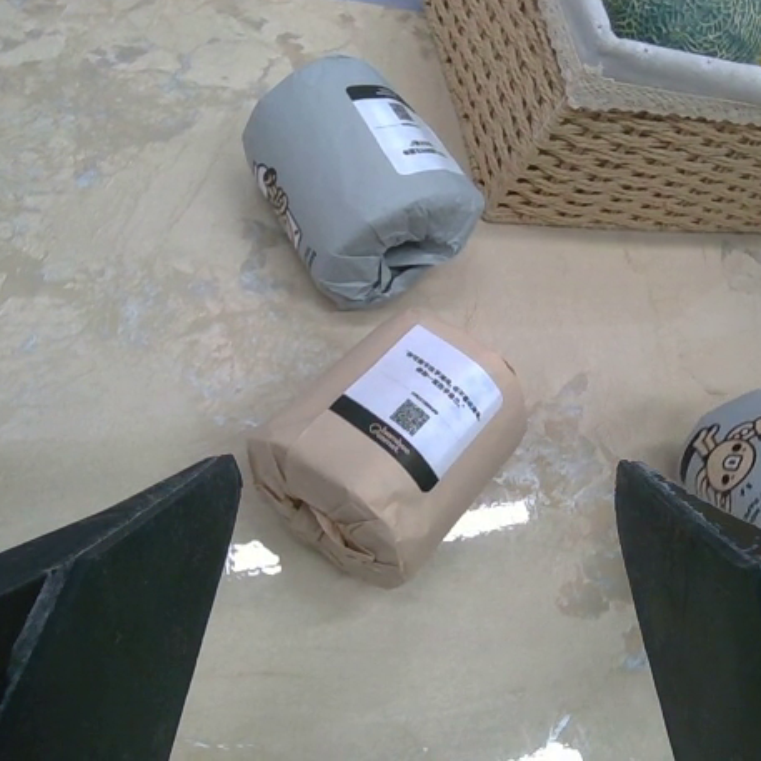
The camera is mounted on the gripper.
1. To bring the green fruit at 695,7 to the grey paper towel roll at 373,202, should the robot move it toward the left or the right side of the image?
(A) right
(B) left
B
2. Should the grey paper towel roll go down or up in the frame in order to reach the green fruit at 695,7?
(A) up
(B) down
A
3. Moving forward 300 mm, would the gripper's fingertips go farther than the grey paper towel roll?
(A) Yes
(B) No
A
